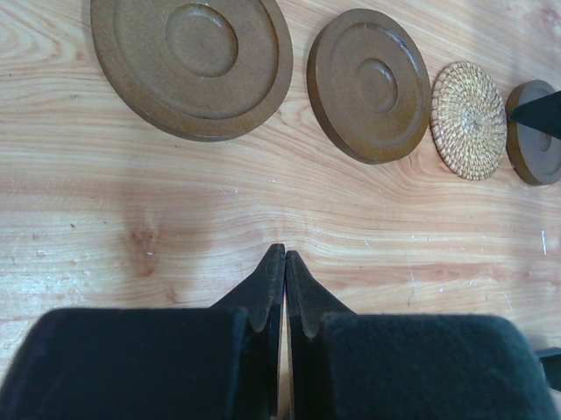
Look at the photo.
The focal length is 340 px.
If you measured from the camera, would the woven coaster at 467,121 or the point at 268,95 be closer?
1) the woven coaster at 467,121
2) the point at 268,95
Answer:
2
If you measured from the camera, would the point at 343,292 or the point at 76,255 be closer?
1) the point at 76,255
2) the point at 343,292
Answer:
1
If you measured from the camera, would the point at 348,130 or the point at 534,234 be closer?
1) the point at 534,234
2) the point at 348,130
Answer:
2
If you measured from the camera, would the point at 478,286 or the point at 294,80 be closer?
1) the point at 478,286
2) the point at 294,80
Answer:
2
